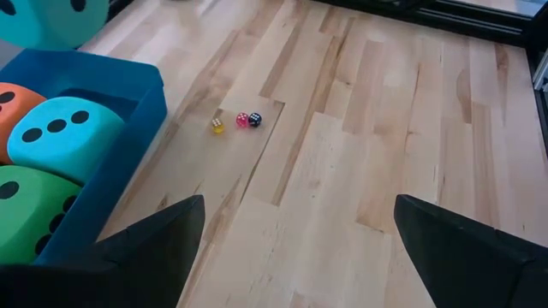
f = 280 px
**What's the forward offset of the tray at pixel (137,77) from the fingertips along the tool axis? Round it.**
0.28 metres along the approach axis.

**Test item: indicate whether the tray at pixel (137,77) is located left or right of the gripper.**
My answer: left.

